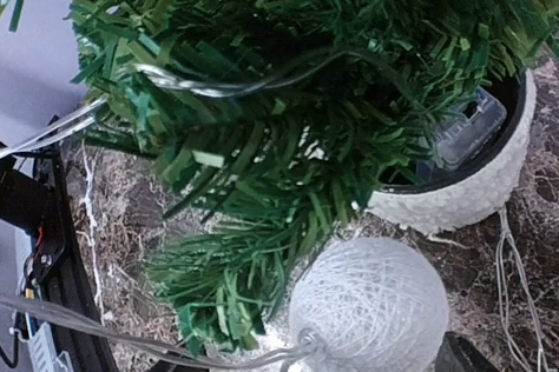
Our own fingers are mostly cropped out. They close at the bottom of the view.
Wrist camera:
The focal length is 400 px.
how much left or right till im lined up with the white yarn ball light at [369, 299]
1.4 centimeters right

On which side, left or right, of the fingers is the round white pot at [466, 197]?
Right

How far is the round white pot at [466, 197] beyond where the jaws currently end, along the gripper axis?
Approx. 6.8 centimeters

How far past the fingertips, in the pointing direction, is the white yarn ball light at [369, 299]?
Approx. 2.4 centimeters

